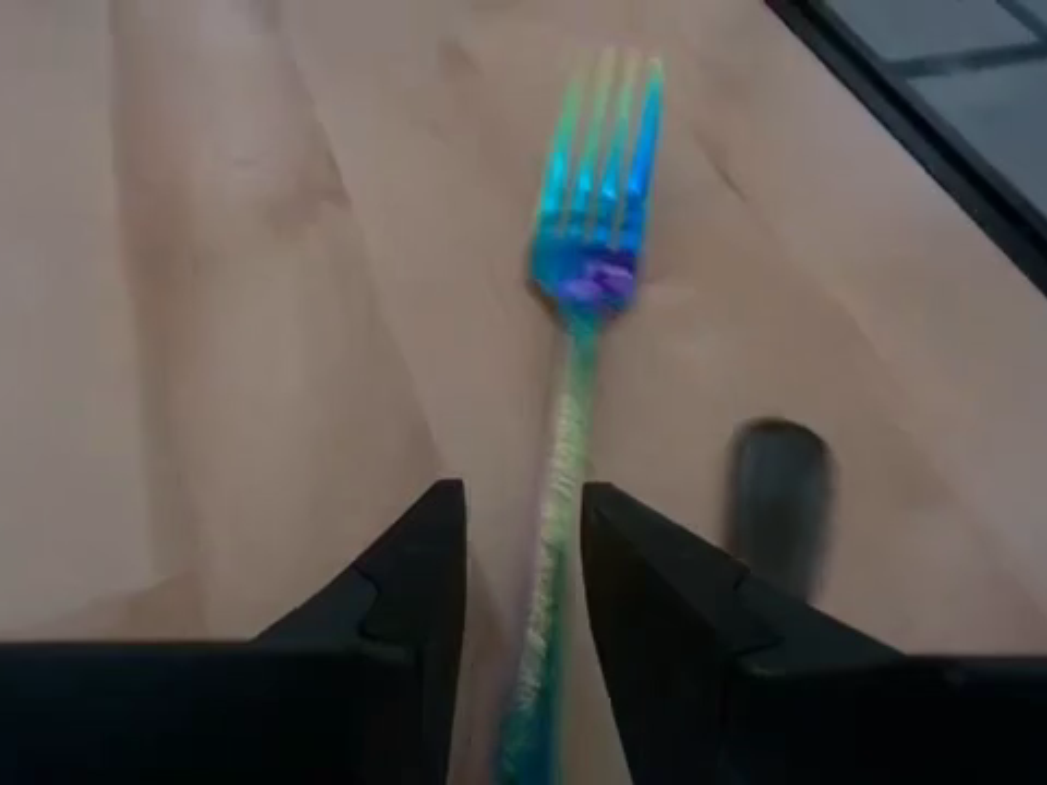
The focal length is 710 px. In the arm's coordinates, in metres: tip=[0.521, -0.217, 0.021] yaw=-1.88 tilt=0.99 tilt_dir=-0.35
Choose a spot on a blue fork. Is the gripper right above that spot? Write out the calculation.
Blue fork: pixel (594, 199)
Spot straight below the gripper: (529, 565)
Offset right in the picture ≈ 0.017 m
Offset up in the picture ≈ 0.081 m
Picture right, in the arm's axes = (cos(yaw), sin(yaw)) = (cos(-1.88), sin(-1.88)) = (-0.304, -0.953)
Picture up, in the arm's axes = (-sin(yaw), cos(yaw)) = (0.953, -0.304)
Move = offset right * picture right + offset up * picture up = 0.017 * (-0.304, -0.953) + 0.081 * (0.953, -0.304) = (0.072, -0.041) m
Goal = tip + move = (0.521, -0.217) + (0.072, -0.041) = (0.593, -0.258) m
Length of the move = sqrt(0.072^2 + (-0.041)^2) = 0.083 m
Lined up (within 0.02 m)? 0.083 >= 0.02, so no
